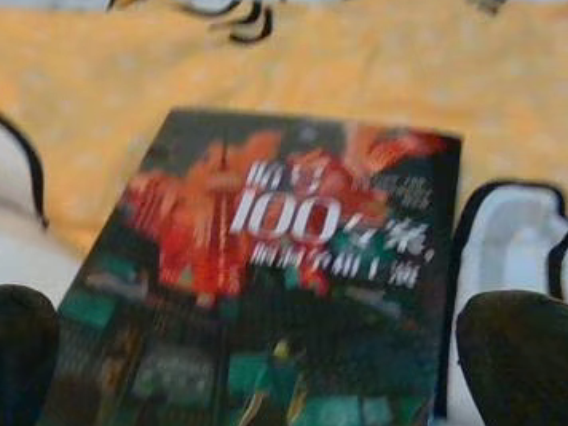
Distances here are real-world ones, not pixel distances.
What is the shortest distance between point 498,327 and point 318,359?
0.128 meters

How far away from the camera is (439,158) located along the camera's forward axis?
285 millimetres

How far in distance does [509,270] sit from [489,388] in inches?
6.55

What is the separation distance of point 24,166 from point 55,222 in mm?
32

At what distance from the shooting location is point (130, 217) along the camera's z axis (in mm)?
269

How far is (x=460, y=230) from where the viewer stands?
0.884 ft

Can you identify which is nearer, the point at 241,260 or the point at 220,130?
the point at 241,260

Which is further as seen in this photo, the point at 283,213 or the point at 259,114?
the point at 259,114

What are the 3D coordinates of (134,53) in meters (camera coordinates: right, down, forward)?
(-0.085, -0.091, 0.366)

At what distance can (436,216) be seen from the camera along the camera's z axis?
26.1 centimetres

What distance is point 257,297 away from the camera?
0.235m

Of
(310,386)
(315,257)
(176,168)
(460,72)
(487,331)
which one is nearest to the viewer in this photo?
(487,331)

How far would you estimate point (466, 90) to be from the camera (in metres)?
0.344

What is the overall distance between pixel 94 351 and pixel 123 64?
0.622 feet

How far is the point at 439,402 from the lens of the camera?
0.217 metres

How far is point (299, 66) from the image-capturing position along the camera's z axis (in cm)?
36.1

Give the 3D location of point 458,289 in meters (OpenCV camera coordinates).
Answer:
(0.064, 0.029, 0.245)

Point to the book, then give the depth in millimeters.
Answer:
(268, 334), 223 millimeters
